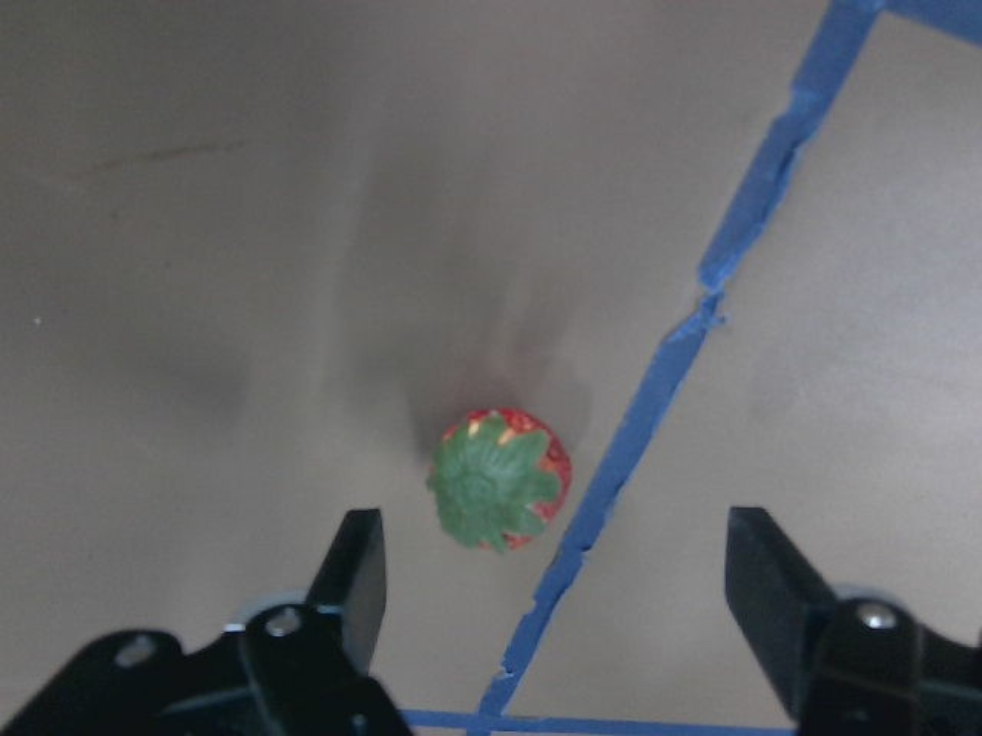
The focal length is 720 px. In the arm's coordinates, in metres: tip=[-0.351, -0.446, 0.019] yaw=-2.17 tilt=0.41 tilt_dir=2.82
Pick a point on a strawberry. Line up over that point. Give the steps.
Strawberry: pixel (499, 479)
Going straight down, the gripper lands at: (539, 469)
Offset right in the picture ≈ -0.012 m
Offset up in the picture ≈ 0.021 m
Picture right, in the arm's axes = (cos(yaw), sin(yaw)) = (cos(-2.17), sin(-2.17)) = (-0.564, -0.826)
Picture up, in the arm's axes = (-sin(yaw), cos(yaw)) = (0.826, -0.564)
Move = offset right · picture right + offset up · picture up = -0.012 · (-0.564, -0.826) + 0.021 · (0.826, -0.564) = (0.024, -0.002) m
Target = tip + move = (-0.351, -0.446) + (0.024, -0.002) = (-0.327, -0.448) m
Length of the move = √(0.024² + (-0.002)²) = 0.024 m
Lined up already (within 0.02 m)? 0.024 ≥ 0.02, so no
